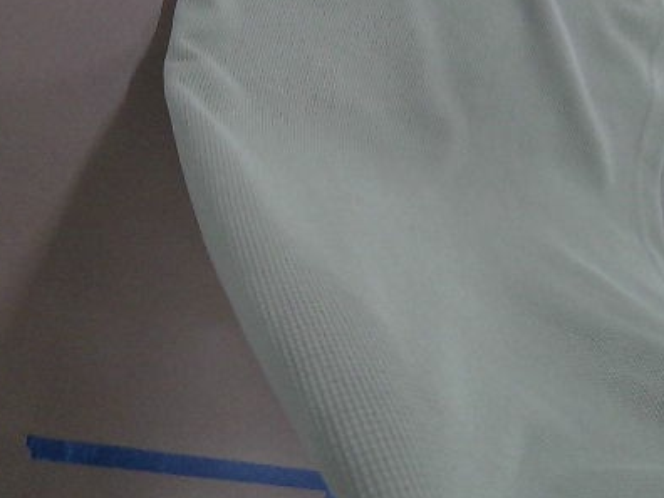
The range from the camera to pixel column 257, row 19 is 39.7 centimetres.
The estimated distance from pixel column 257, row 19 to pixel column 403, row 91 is 8.9 centimetres.
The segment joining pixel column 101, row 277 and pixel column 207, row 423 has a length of 9.0 centimetres.
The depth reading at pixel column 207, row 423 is 39.7 centimetres.
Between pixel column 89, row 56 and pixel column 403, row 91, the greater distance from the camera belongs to pixel column 403, row 91.
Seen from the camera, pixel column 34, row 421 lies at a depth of 36.2 centimetres.
